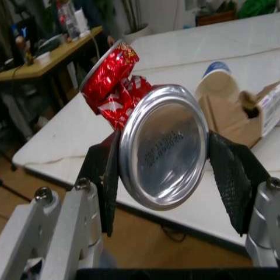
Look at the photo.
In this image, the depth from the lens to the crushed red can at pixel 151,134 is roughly 115mm.
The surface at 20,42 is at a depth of 1480mm.
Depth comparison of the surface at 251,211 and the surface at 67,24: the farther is the surface at 67,24.
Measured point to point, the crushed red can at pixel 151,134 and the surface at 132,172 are 21mm apart.
